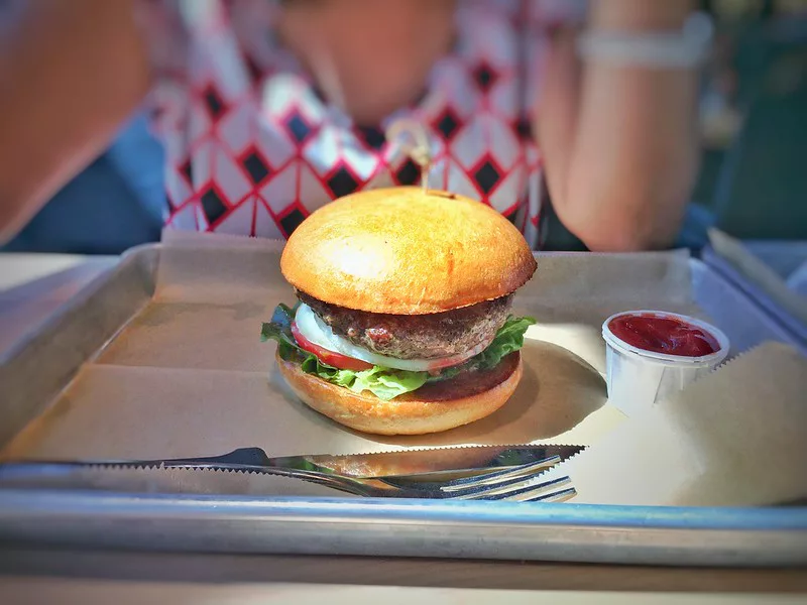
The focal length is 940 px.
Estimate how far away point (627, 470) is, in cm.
34.3
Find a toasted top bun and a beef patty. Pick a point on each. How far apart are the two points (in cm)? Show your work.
Toasted top bun: pixel (406, 253), depth: about 37.2 cm
Beef patty: pixel (416, 327), depth: about 38.0 cm
Difference across the image: about 3.0 cm
Depth difference = 38.0 - 37.2 = 0.8 cm
Straight-line distance = sqrt(difference across the image^2 + depth difference^2) = sqrt(3.0^2 + 0.8^2) = 3.1 cm
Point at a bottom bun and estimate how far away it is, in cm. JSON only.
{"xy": [411, 404], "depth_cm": 38.4}
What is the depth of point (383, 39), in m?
0.31
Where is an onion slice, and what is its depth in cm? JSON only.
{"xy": [365, 354], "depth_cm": 38.9}
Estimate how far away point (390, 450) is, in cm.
38.1
